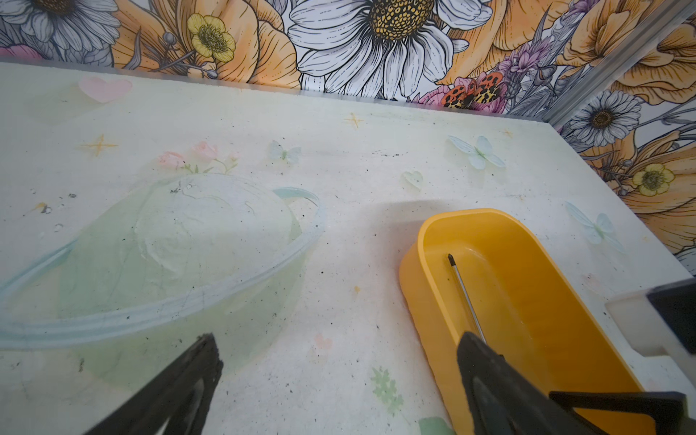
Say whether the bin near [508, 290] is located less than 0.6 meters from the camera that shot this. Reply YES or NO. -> YES
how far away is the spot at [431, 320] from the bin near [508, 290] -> That's roughly 0.157 meters.
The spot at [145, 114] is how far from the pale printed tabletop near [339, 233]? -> They're about 0.283 meters apart.
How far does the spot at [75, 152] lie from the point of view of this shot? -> Maybe 0.257 meters.
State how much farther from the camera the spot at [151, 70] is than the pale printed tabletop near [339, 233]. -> 0.088 meters more distance.
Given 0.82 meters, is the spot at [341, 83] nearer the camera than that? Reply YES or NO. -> YES
